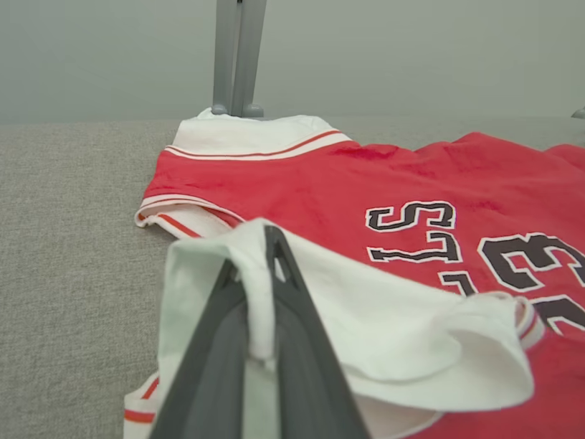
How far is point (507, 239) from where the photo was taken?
0.818 ft

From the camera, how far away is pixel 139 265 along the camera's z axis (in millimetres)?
183

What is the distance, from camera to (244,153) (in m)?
0.273

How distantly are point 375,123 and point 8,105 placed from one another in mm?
556

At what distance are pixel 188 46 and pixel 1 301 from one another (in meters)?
0.508

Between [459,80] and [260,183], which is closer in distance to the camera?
[260,183]

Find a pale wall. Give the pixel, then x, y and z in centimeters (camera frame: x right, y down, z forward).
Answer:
(4, 35), at (-40.7, -26.3, 43.4)

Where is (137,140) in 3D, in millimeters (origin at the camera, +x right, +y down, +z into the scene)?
(-132, -67, 283)

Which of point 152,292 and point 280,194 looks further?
point 280,194

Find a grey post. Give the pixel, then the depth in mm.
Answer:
(236, 44), 572 mm

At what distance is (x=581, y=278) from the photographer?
233 millimetres

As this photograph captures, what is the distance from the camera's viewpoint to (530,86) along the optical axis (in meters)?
0.897

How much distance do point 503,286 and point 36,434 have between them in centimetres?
24.9

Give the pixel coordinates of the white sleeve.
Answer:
[364,316]

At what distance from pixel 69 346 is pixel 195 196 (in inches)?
4.19

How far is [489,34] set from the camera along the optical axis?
0.743 m

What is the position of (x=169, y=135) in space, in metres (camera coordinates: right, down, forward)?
(-0.110, -0.075, 0.301)

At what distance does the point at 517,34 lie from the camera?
769 millimetres

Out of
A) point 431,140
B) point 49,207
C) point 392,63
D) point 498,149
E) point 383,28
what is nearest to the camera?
point 49,207

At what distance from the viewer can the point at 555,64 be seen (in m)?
0.872
